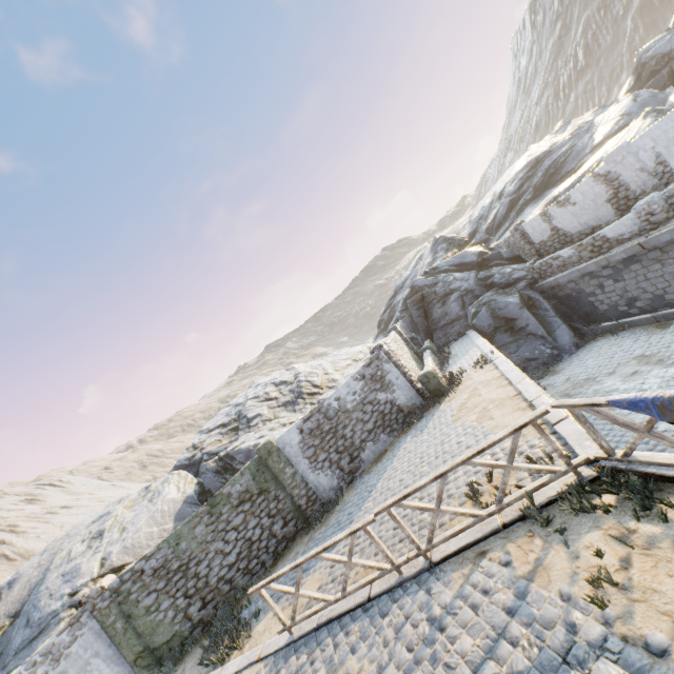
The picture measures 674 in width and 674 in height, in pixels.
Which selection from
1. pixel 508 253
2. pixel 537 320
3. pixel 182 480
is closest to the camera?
pixel 182 480

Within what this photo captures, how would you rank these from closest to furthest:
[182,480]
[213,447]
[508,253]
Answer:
[182,480]
[213,447]
[508,253]

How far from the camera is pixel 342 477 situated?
12398 millimetres

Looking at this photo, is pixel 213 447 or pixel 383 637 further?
pixel 213 447

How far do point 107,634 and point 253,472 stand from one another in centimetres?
586

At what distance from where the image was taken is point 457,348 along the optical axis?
61.9 feet

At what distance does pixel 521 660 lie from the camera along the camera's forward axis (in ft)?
12.1

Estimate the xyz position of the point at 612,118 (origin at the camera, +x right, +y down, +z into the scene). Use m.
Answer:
(18.94, -15.03, 23.17)

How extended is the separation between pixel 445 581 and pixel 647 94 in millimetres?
32688

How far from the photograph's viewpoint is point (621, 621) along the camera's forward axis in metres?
3.36

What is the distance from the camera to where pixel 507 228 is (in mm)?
25703

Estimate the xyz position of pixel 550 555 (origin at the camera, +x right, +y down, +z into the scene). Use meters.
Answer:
(2.85, 2.92, 4.50)

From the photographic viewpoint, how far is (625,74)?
69438mm

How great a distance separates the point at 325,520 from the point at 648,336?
14.1m

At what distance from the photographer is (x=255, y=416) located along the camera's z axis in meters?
19.6

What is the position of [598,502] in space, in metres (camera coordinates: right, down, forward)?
(3.61, 2.29, 4.64)

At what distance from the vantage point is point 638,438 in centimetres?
432

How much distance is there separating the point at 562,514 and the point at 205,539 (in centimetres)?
1055

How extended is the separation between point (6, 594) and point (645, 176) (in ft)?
98.0

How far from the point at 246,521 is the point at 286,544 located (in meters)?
1.58

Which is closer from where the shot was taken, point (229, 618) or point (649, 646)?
point (649, 646)

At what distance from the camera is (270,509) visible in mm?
11641

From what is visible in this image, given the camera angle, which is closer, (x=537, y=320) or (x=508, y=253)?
(x=537, y=320)
